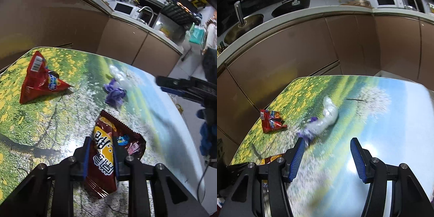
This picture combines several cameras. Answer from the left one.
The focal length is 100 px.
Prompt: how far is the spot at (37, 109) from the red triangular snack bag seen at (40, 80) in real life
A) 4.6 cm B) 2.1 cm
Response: A) 4.6 cm

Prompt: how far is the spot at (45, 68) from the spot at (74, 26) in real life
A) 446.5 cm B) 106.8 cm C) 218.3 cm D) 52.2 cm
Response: D) 52.2 cm

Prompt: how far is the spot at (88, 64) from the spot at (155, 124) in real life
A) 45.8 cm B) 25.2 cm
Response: B) 25.2 cm

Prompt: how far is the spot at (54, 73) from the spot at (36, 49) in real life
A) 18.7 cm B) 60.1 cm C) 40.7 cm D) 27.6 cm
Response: D) 27.6 cm

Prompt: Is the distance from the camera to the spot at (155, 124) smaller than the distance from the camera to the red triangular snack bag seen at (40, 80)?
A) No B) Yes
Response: A) No

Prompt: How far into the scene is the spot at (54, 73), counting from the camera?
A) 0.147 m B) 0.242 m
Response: A) 0.147 m

